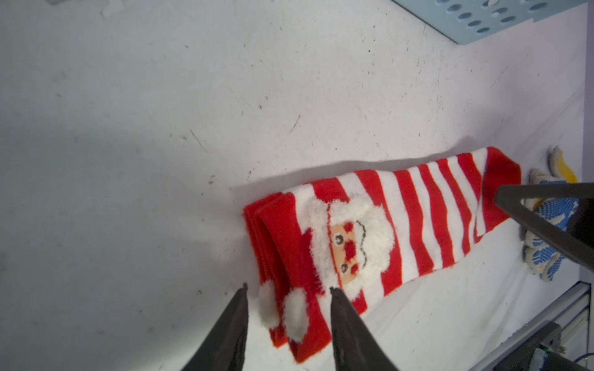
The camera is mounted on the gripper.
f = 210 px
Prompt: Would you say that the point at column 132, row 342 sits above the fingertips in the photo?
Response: No.

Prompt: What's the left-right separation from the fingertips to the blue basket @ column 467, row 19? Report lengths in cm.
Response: 14.0cm to the right.

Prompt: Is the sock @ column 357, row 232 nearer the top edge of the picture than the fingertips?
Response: Yes.

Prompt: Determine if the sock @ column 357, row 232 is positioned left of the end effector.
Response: No.

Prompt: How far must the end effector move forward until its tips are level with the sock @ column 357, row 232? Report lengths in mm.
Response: Roughly 35mm.

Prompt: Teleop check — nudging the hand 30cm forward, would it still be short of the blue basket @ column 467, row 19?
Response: No.

